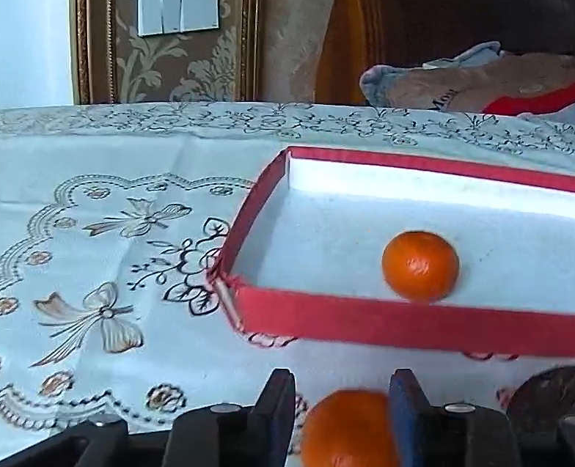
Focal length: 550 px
Question: How far off is the spot at pixel (41,78) from whoever took this picture?
Answer: 870 mm

Question: The spot at pixel (100,351) — depth?
Answer: 257 mm

Question: Roughly how far is the spot at pixel (100,351) from the spot at pixel (144,218) in the actual scene?
Answer: 146 mm

